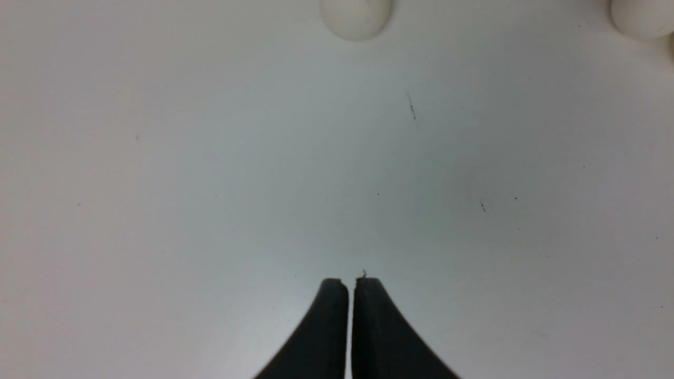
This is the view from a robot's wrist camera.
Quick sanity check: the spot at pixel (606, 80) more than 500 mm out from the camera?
nope
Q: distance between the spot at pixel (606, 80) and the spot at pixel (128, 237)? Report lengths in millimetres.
roughly 296 mm
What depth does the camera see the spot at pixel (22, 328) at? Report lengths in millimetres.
roughly 285 mm
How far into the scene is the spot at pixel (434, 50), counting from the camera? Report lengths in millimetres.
roughly 287 mm
